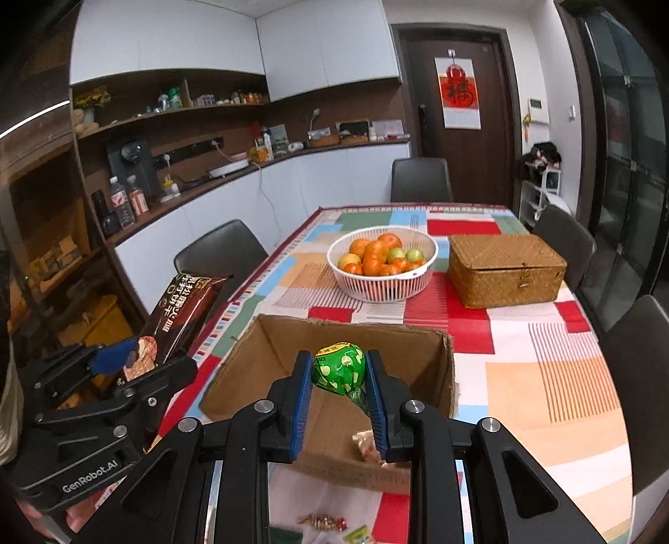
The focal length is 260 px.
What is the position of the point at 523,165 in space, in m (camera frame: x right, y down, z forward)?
(1.490, -0.989, 1.510)

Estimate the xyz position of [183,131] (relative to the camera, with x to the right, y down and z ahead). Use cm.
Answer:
(-100.2, -101.7, 121.4)

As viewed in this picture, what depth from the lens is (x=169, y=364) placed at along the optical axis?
0.11 m

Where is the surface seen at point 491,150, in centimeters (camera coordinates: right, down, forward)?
(131.3, -119.2, 170.1)

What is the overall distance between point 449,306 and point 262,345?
35.9 cm

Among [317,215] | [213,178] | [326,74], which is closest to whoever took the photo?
[317,215]

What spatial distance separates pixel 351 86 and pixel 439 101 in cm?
74.2

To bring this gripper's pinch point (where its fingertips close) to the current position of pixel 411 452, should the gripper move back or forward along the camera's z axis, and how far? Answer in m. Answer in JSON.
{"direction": "back", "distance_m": 0.065}

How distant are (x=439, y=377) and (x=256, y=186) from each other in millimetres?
1500

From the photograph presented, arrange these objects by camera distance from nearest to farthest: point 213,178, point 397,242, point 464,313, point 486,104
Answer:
point 464,313
point 397,242
point 213,178
point 486,104

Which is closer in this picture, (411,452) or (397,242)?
(411,452)

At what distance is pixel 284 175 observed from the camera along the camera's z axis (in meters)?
1.70

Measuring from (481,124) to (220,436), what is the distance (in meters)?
2.44

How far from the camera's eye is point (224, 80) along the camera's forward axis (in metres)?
1.27

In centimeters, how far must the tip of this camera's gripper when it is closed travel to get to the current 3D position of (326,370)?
2.7

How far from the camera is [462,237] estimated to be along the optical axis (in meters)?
0.52

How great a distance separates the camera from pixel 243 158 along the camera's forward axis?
148.7 cm

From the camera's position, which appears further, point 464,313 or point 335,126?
point 335,126

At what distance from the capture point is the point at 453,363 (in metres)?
0.20

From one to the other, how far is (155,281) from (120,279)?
17.3cm

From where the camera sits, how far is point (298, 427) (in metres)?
0.07

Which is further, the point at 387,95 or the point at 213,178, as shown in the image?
the point at 387,95

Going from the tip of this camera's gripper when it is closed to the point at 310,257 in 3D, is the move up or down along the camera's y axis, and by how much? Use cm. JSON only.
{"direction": "up", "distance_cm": 12.8}

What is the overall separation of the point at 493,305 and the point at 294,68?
199.4 cm

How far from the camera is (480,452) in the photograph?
0.06 metres

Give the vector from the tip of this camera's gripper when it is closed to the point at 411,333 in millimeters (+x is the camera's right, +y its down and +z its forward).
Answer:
(73, 9, 123)

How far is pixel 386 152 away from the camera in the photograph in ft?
5.32
